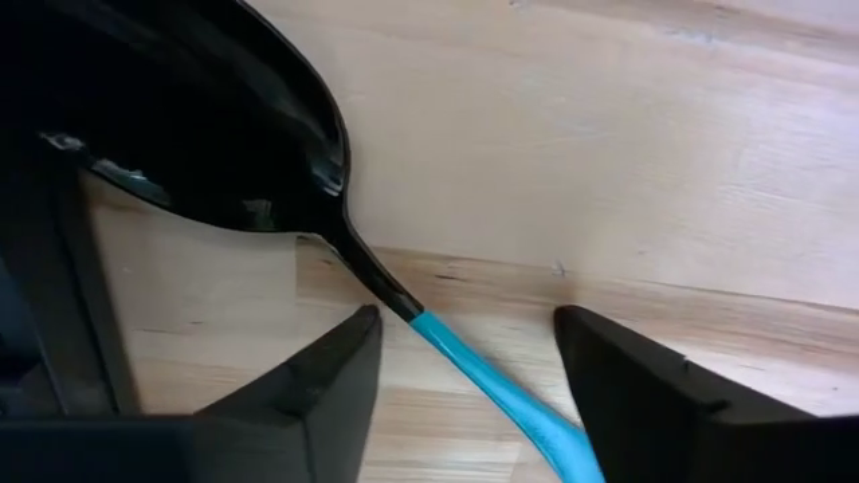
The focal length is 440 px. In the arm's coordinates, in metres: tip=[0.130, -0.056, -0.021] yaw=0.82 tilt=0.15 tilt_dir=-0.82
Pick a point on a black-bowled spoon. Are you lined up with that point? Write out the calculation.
Black-bowled spoon: at (336, 230)
Spot straight below the gripper: (473, 321)
Error right in the image ≈ -0.030 m
Error up in the image ≈ 0.028 m
Image right, in the arm's axes = (cos(yaw), sin(yaw)) = (cos(0.82), sin(0.82)) = (0.682, 0.731)
Image up, in the arm's axes = (-sin(yaw), cos(yaw)) = (-0.731, 0.682)
Move = error right × image right + error up × image up = -0.030 × (0.682, 0.731) + 0.028 × (-0.731, 0.682) = (-0.041, -0.003) m
Goal = tip + move = (0.130, -0.056) + (-0.041, -0.003) = (0.089, -0.059) m
Distance to move = √((-0.041)² + (-0.003)²) = 0.041 m
Lined up (within 0.02 m)? 0.041 ≥ 0.02, so no
